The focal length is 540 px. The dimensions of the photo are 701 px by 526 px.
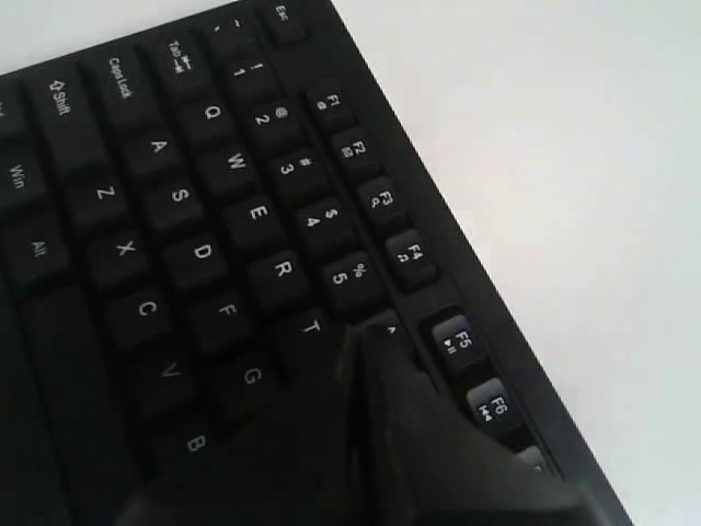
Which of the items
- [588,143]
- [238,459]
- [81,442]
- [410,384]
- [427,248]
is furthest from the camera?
[588,143]

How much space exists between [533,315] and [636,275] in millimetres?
42

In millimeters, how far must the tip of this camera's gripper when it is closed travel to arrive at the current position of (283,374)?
31

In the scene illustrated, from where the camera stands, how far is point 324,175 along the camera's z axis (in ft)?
0.541

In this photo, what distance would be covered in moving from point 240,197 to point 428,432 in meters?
0.107

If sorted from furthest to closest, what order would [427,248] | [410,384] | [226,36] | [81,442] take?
[226,36] → [427,248] → [81,442] → [410,384]

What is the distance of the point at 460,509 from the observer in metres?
0.051

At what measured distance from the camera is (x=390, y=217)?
0.532ft

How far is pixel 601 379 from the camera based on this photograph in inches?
6.69

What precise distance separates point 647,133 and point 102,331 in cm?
20.0

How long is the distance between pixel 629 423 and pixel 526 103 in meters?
0.115

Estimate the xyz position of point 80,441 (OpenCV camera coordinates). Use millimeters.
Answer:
(-67, 50, 135)

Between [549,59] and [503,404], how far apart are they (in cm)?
13.8

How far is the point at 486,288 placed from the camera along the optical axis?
0.160 m

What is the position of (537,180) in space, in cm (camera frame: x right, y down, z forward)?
(6.7, -2.2, 19.3)

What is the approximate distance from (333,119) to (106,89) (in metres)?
0.071

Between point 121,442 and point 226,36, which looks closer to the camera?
point 121,442

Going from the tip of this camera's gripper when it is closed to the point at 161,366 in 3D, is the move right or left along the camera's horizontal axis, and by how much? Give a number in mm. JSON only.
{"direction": "left", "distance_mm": 51}

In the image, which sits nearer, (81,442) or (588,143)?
(81,442)

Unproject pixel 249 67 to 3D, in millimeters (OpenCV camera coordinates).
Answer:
(-33, -57, 177)

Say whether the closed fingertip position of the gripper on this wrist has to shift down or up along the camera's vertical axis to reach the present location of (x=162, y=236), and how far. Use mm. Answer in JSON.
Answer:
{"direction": "up", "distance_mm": 35}

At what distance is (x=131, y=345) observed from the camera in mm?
143

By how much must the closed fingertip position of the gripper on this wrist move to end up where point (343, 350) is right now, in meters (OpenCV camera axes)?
(-0.003, -0.013, -0.019)

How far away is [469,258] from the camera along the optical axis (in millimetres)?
162

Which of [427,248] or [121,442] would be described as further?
[427,248]

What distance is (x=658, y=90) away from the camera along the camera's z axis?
21.5 cm

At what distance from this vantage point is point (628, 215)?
0.193 m
